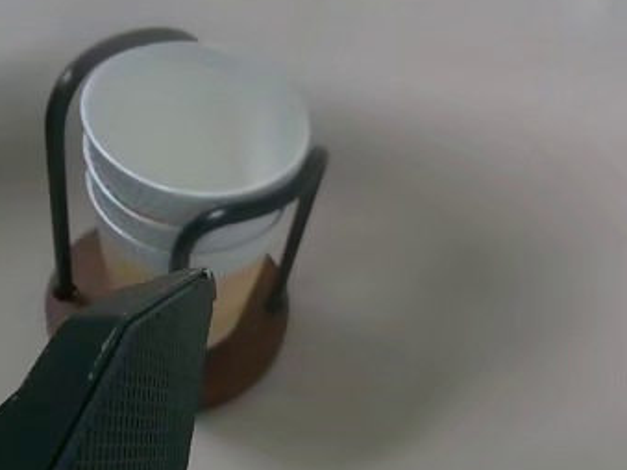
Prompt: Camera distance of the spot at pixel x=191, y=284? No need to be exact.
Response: Roughly 98 mm

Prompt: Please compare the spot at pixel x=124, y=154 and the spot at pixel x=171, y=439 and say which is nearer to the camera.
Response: The spot at pixel x=171, y=439

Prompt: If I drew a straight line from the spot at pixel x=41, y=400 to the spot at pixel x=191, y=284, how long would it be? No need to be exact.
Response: Roughly 32 mm

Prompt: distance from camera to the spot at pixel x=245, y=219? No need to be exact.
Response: Roughly 221 mm

